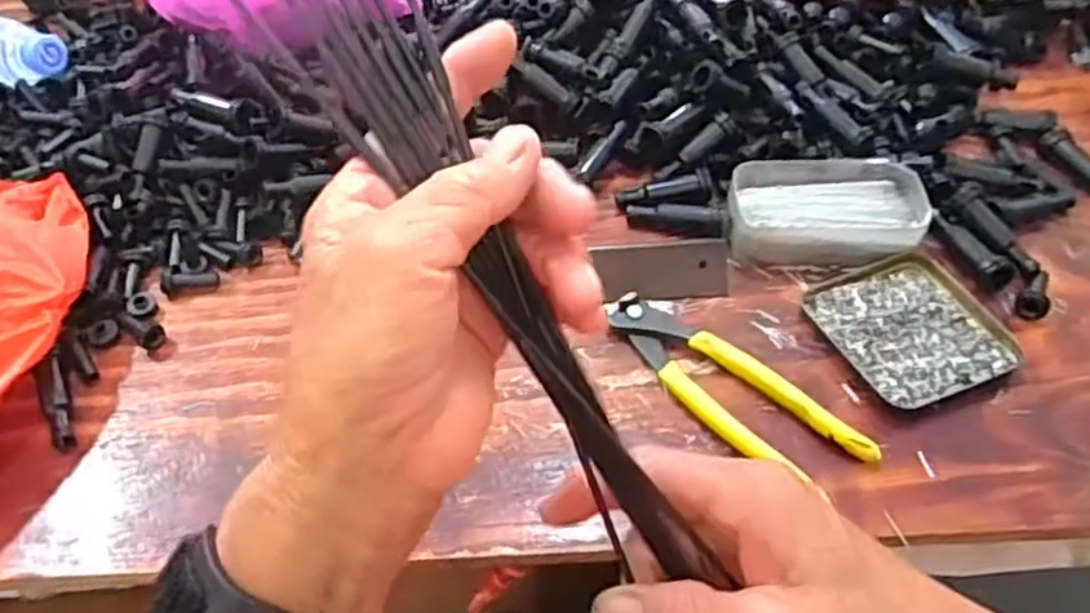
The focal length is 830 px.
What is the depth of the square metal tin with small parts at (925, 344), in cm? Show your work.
Opposite edges: (802, 300), (1020, 364)
True size parallel to the image plane: about 14.0 cm
Size in the image = sqrt((1020 - 802)^2 + (364 - 300)^2) = 227 px
Depth = focal length * true size / size in the image = 830 * 14.0 / 227 = 51.2 cm
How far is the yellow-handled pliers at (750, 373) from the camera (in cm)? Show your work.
Opposite edges: (632, 294), (872, 465)
True size parallel to the image plane: about 17.3 cm
Size in the image = sqrt((872 - 632)^2 + (465 - 294)^2) = 295 px
Depth = focal length * true size / size in the image = 830 * 17.3 / 295 = 48.7 cm
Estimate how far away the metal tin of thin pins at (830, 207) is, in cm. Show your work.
Opposite edges: (726, 213), (933, 213)
True size parallel to the image plane: about 13.9 cm
Size in the image = 933 - 726 = 207 px
Depth = focal length * true size / size in the image = 830 * 13.9 / 207 = 55.7 cm
